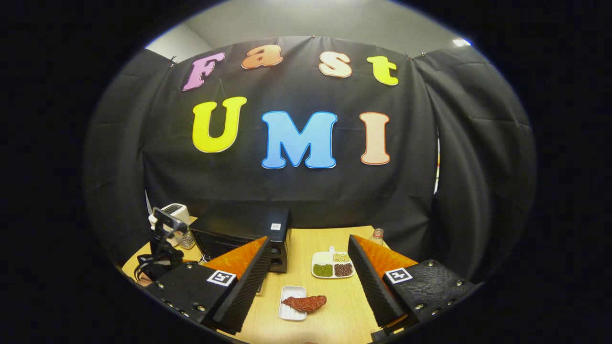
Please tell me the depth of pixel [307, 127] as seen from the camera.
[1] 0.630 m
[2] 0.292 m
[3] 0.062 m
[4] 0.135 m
1

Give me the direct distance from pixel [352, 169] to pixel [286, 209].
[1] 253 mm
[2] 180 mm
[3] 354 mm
3

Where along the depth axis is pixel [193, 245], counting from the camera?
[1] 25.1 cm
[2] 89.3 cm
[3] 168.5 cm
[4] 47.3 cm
4

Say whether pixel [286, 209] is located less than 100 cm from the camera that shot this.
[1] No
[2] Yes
2

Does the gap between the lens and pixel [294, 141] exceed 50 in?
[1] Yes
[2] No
2

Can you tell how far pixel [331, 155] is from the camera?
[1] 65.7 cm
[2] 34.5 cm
1

